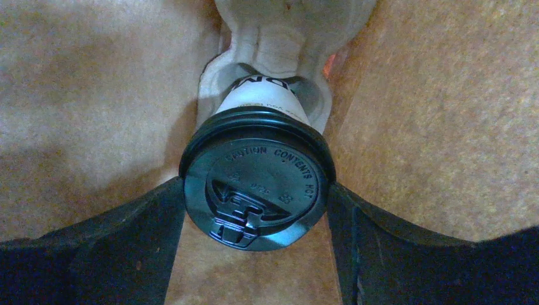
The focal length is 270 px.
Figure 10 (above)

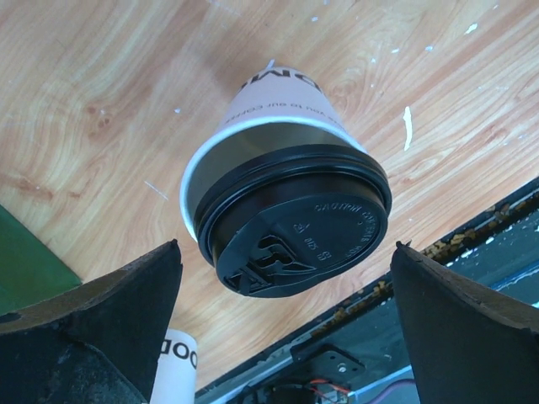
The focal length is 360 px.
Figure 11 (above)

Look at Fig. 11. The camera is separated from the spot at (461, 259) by 33.2 centimeters.
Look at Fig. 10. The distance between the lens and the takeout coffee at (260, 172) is 13.0 centimeters.
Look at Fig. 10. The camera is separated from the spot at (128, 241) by 8.6 centimeters.
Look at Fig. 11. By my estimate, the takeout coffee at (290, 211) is 13.4 centimeters from the camera.
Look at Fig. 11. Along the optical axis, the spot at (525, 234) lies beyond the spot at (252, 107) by 15.8 centimeters.
